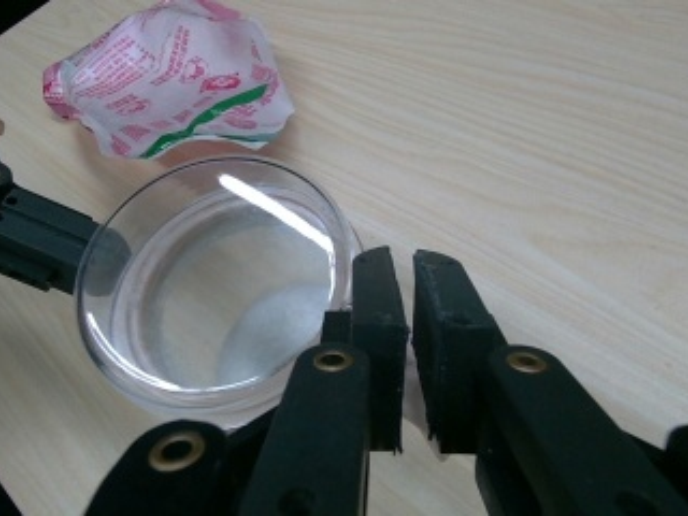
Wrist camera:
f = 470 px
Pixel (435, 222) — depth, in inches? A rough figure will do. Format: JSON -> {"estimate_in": 10}
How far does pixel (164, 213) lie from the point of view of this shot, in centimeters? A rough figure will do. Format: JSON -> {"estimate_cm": 15}
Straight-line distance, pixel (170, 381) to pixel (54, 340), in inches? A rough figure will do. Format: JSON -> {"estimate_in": 7}
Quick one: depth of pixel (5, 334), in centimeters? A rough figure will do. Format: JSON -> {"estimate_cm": 27}
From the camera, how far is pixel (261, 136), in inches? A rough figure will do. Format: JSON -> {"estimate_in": 10}
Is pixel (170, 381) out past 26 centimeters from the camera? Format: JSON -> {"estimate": false}
